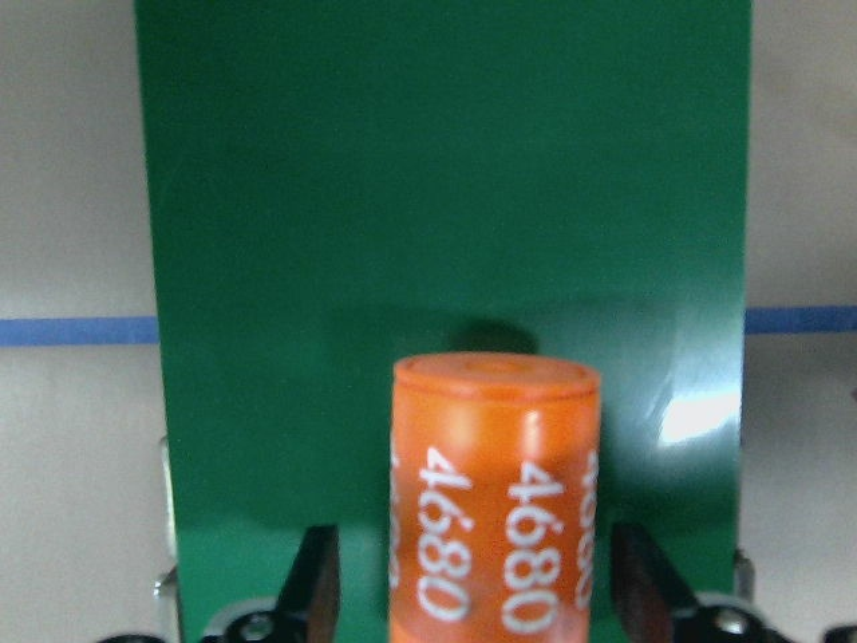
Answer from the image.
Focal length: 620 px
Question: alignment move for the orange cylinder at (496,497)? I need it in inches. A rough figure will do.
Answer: Right by 0in / up by 1in.

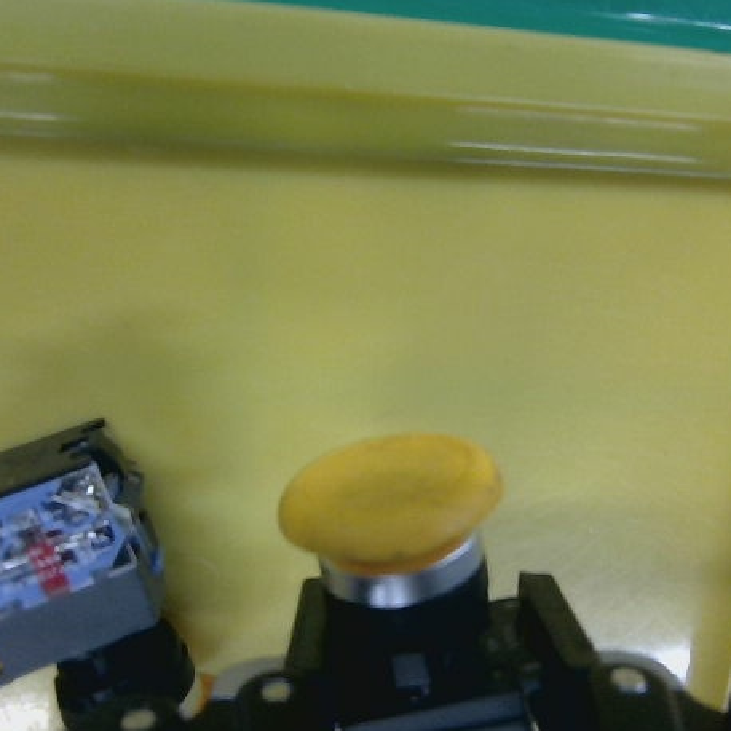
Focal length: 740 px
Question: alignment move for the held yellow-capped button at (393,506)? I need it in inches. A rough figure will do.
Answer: Left by 0in / up by 1in.

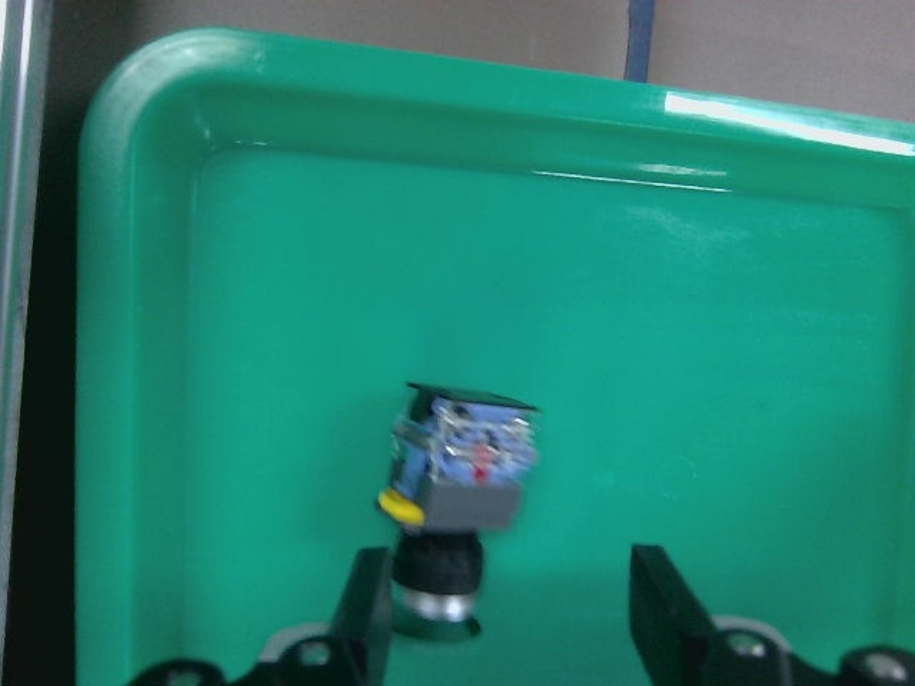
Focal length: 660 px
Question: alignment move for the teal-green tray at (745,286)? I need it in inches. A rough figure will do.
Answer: Right by 4in / up by 3in.

